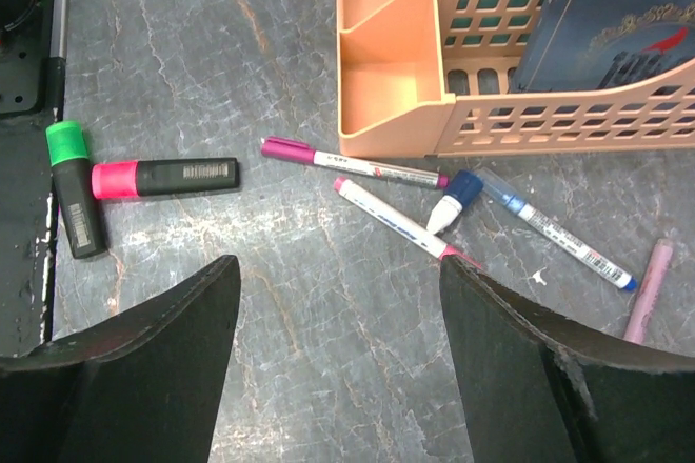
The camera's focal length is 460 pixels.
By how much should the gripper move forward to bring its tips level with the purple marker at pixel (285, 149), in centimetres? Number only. 17.1
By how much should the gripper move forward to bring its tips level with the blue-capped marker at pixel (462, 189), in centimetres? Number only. 13.5
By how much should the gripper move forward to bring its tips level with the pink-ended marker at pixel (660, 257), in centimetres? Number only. 9.4
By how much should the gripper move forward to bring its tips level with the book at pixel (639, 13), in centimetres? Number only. 16.3
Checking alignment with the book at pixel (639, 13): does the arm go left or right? right
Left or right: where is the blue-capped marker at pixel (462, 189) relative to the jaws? right
